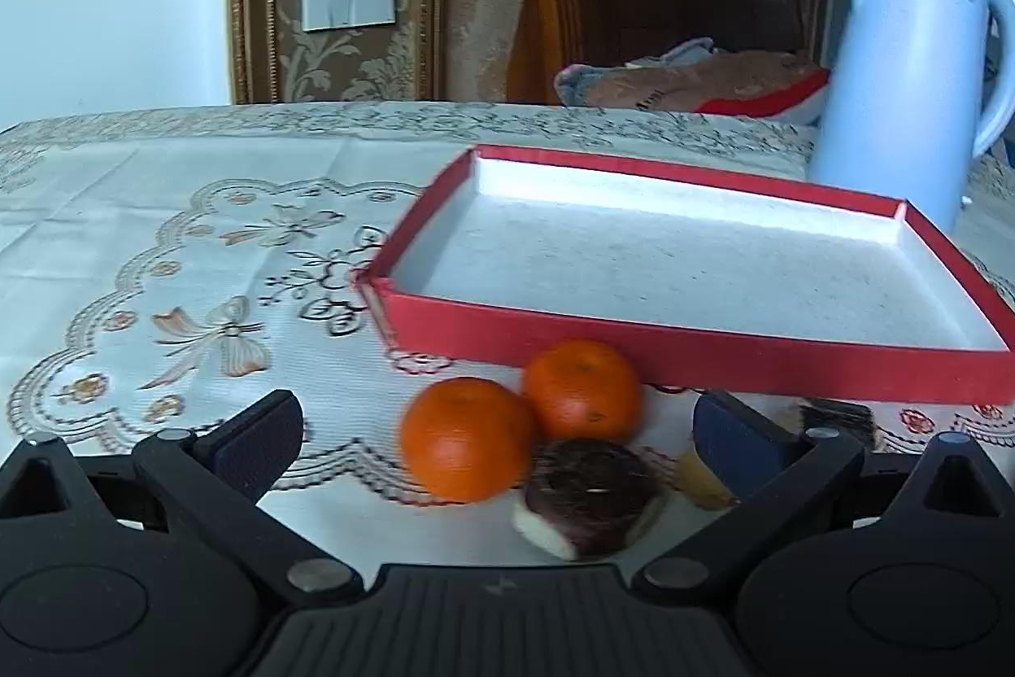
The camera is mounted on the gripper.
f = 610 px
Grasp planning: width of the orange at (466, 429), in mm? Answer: 42 mm
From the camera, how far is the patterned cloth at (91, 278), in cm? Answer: 29.0 cm
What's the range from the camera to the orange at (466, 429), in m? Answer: 0.180 m
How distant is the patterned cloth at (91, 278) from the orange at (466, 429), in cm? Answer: 25.0 cm
